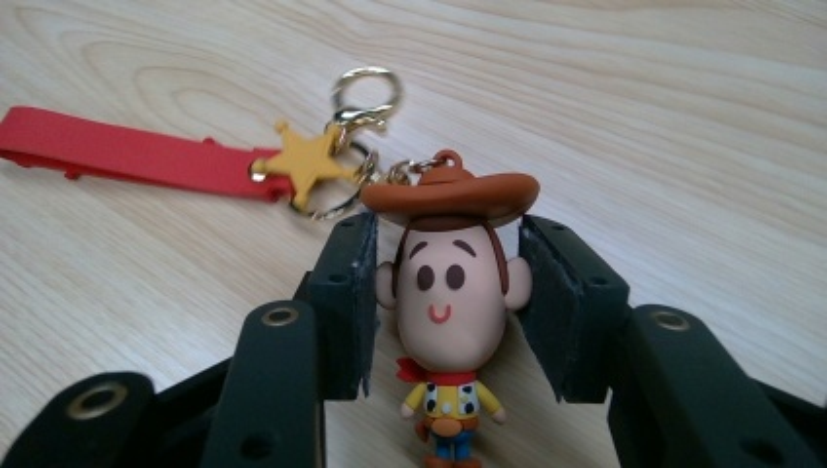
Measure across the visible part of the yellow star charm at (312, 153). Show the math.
Actual span ≈ 2.3 cm
Opposite edges: (290, 182), (335, 125)
Span in pixels = √((335 − 290)² + (182 − 125)²) = 73 px
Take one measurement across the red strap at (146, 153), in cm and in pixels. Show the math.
Actual span ≈ 1.7 cm
Opposite edges: (142, 182), (150, 132)
Span in pixels = √((150 − 142)² + (182 − 132)²) = 51 px
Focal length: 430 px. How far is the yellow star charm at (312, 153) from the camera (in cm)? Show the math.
Distance from the camera = focal length × actual span / span in pixels = 430 × 2.3 / 73 = 13.5 cm
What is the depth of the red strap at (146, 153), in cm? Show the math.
Distance from the camera = focal length × actual span / span in pixels = 430 × 1.7 / 51 = 14.3 cm
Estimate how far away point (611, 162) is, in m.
0.131
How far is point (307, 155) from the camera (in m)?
0.129
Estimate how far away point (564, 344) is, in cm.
7.4
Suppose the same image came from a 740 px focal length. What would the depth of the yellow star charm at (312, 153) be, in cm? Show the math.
Distance from the camera = focal length × actual span / span in pixels = 740 × 2.3 / 73 = 23.3 cm
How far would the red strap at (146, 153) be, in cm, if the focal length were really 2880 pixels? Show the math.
Distance from the camera = focal length × actual span / span in pixels = 2880 × 1.7 / 51 = 96.0 cm
